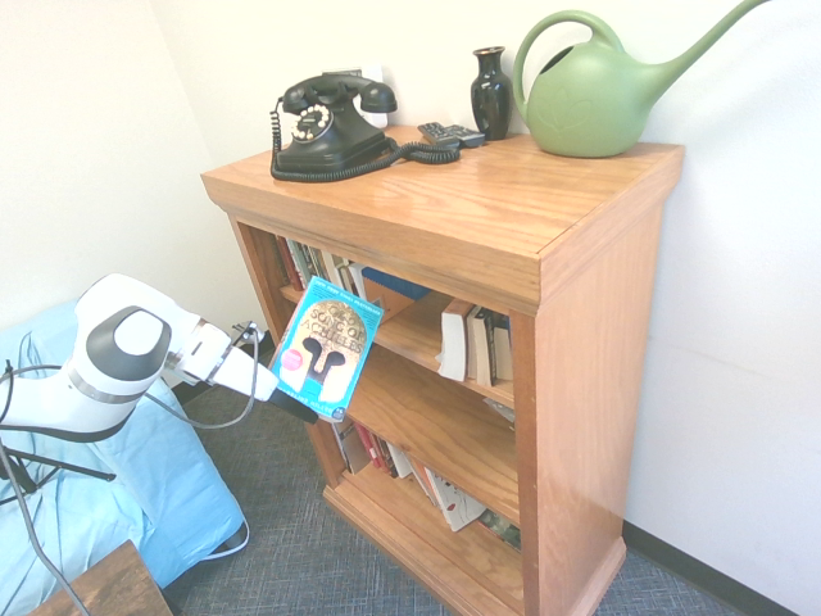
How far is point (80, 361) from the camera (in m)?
0.570
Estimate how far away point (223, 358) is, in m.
0.657
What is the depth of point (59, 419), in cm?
60.5
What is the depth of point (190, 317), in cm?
69.4
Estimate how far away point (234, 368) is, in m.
0.650
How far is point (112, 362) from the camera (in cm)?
56.8
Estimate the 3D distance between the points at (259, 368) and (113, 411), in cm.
17.6
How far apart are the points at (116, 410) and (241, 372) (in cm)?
15.0
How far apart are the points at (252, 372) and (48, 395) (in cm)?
23.8
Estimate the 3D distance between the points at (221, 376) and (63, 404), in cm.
17.9
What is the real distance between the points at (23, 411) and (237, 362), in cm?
24.1
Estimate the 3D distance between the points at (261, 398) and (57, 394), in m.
0.235
